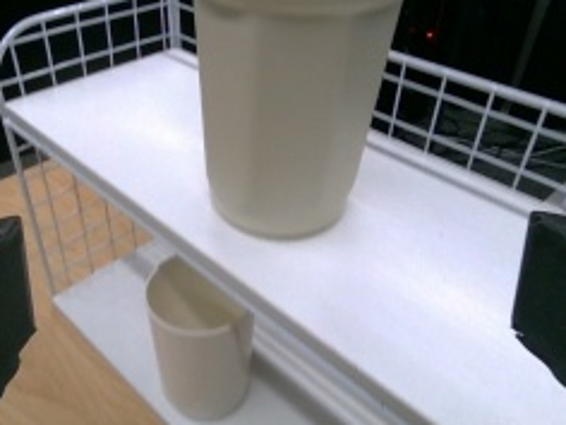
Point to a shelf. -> column 459, row 267
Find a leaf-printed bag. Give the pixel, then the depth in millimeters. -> I can't tell, because I don't see any leaf-printed bag.
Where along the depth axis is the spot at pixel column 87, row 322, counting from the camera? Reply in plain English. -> 425 millimeters or so.
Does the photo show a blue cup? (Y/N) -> N
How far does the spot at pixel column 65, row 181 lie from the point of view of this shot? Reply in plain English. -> Depth: 604 millimeters.
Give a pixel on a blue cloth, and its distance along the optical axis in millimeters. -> I can't tell, because I don't see any blue cloth.
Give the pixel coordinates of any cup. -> column 197, row 349
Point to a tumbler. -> column 298, row 61
